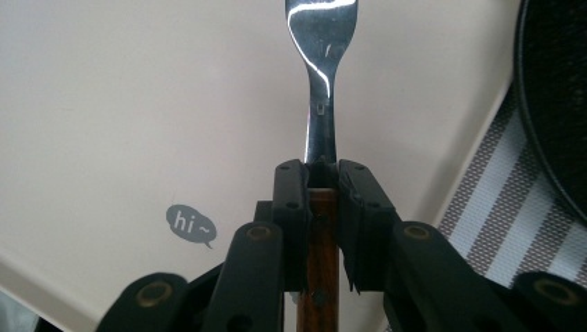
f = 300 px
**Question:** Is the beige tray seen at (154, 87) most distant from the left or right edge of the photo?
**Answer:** right

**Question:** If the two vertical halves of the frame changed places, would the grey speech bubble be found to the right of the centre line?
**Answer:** yes

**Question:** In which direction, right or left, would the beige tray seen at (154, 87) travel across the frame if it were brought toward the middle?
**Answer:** right

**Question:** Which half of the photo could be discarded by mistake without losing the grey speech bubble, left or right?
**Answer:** right

